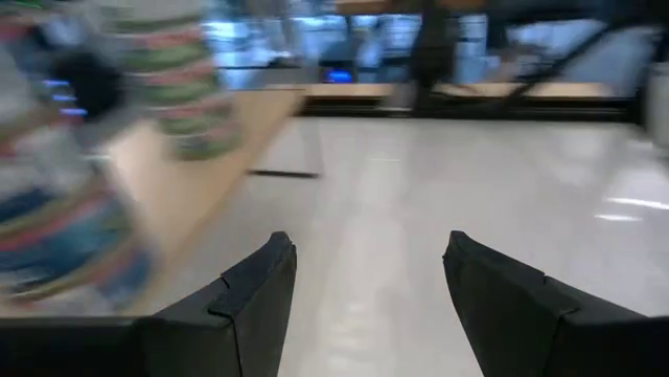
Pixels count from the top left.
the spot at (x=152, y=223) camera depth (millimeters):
282
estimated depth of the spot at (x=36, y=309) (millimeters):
187
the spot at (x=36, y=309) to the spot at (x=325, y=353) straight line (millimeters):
234
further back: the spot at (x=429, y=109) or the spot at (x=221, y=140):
spot at (x=429, y=109)
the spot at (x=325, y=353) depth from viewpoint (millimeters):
333
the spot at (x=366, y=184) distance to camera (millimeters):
544
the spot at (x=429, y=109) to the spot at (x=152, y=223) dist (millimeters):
561
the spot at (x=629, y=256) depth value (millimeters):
380
